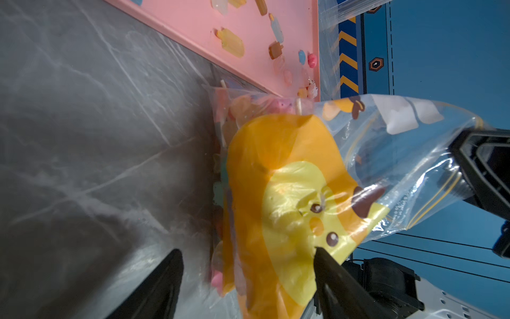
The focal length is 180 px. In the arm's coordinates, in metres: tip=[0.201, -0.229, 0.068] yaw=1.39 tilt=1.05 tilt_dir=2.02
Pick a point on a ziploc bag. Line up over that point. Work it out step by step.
Ziploc bag: pixel (333, 170)
Where the gripper would land: (188, 236)
Gap right in the image ~ 0.039 m
Gap up in the image ~ 0.044 m
Image right, in the arm's axes = (cos(yaw), sin(yaw)) = (cos(1.39), sin(1.39)) = (0.180, 0.984)
Image up, in the arm's axes = (-sin(yaw), cos(yaw)) = (-0.984, 0.180)
Move = gap right * image right + gap up * image up = 0.039 * (0.180, 0.984) + 0.044 * (-0.984, 0.180) = (-0.036, 0.046) m
New position = tip + move = (0.201, -0.229) + (-0.036, 0.046) = (0.165, -0.183) m
Distance to move = sqrt((-0.036)**2 + 0.046**2) = 0.058 m
Lined up before moving (within 0.02 m)? 0.058 >= 0.02, so no
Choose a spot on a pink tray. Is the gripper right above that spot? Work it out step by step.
Pink tray: pixel (188, 20)
Where the gripper would land: (188, 236)
Gap right in the image ~ -0.005 m
Gap up in the image ~ 0.144 m
Image right, in the arm's axes = (cos(yaw), sin(yaw)) = (cos(1.39), sin(1.39)) = (0.180, 0.984)
Image up, in the arm's axes = (-sin(yaw), cos(yaw)) = (-0.984, 0.180)
Move = gap right * image right + gap up * image up = -0.005 * (0.180, 0.984) + 0.144 * (-0.984, 0.180) = (-0.143, 0.021) m
New position = tip + move = (0.201, -0.229) + (-0.143, 0.021) = (0.058, -0.208) m
Distance to move = sqrt((-0.143)**2 + 0.021**2) = 0.145 m
Lined up (within 0.02 m)? 0.145 >= 0.02, so no
